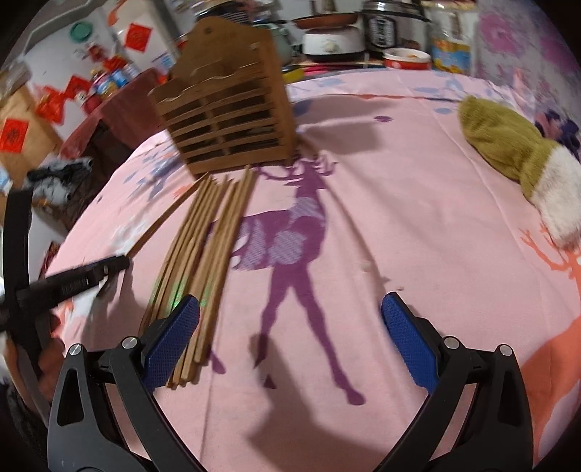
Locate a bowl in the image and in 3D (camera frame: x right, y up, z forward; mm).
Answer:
(406, 58), at (264, 398, 344)

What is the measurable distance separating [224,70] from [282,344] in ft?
0.938

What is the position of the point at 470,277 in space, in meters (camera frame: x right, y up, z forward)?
(0.117, -0.030, 0.109)

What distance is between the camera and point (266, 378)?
10.9 centimetres

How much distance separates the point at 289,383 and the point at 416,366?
0.070m

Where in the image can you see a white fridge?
(120, 28)

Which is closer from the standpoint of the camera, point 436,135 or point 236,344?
point 236,344

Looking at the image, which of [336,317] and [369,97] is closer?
[336,317]

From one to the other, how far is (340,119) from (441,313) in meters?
0.267

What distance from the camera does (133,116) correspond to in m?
1.278

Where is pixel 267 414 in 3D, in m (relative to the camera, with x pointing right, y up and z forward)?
(-0.013, -0.103, 0.094)

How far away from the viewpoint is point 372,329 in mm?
112

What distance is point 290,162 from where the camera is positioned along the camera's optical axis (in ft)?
0.779

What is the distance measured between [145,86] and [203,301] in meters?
2.139

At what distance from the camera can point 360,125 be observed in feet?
0.835

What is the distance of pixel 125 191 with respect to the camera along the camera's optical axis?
1.110ft

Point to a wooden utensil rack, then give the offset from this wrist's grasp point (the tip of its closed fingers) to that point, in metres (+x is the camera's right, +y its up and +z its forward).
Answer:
[228, 105], offset (-0.065, 0.167, 0.068)

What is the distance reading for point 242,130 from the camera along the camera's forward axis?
0.730 ft

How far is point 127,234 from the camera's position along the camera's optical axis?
23.9 cm

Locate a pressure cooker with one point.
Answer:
[386,25]

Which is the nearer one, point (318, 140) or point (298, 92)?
point (318, 140)

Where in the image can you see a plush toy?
(508,145)

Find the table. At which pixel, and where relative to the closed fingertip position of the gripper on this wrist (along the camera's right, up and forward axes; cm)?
(399, 189), offset (9.0, 7.3, 4.1)
